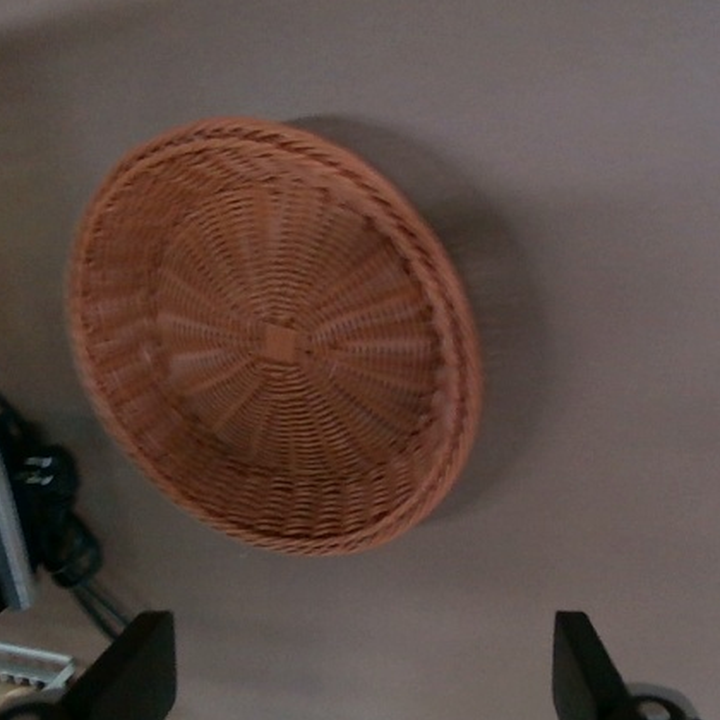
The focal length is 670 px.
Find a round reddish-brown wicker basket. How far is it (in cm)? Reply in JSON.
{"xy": [271, 316], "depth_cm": 46.1}
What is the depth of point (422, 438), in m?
0.452
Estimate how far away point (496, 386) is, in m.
0.451
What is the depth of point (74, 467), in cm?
58.2
